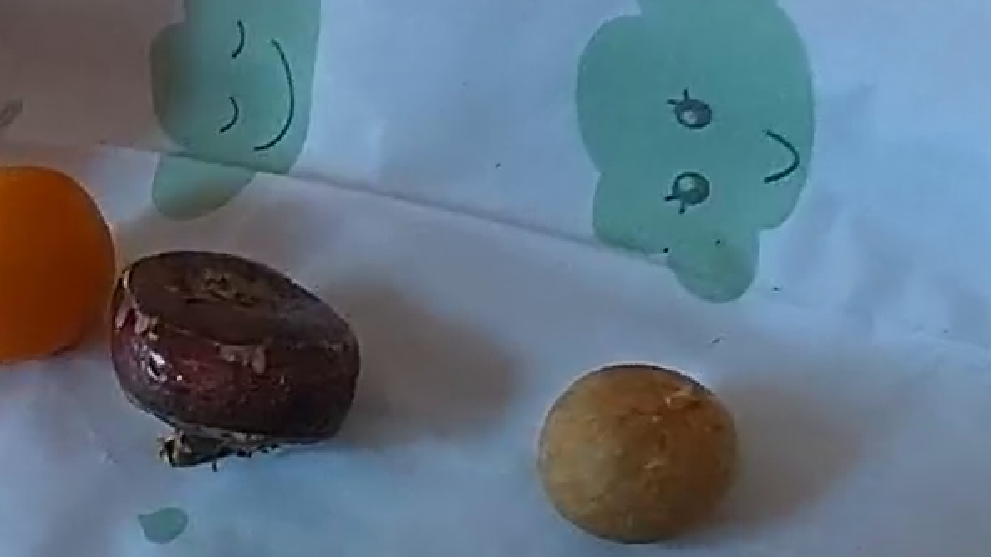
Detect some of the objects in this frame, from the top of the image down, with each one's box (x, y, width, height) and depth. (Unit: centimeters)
- dark brown chestnut: [109, 251, 250, 214], 14.6 cm
- small round tan longan: [536, 365, 201, 179], 13.4 cm

